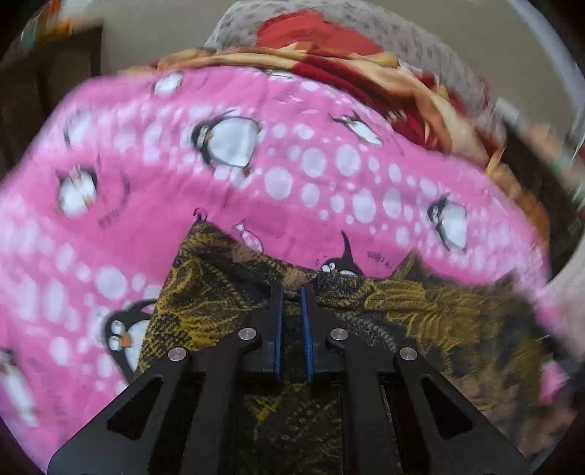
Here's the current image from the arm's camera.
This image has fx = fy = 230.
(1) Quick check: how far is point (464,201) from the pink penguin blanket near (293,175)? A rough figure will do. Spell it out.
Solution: sixteen centimetres
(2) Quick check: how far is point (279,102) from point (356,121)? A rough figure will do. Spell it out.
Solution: seven centimetres
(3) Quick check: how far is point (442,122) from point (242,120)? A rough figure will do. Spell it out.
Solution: twenty-three centimetres
